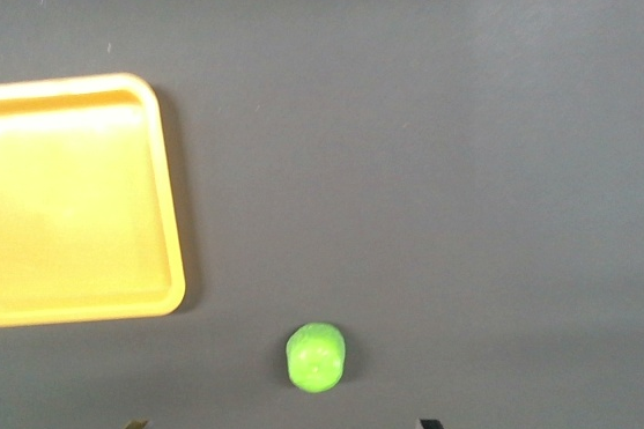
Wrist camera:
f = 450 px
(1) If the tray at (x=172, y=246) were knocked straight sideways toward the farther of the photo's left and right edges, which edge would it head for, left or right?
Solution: Right
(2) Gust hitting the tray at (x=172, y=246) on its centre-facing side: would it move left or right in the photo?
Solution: Left
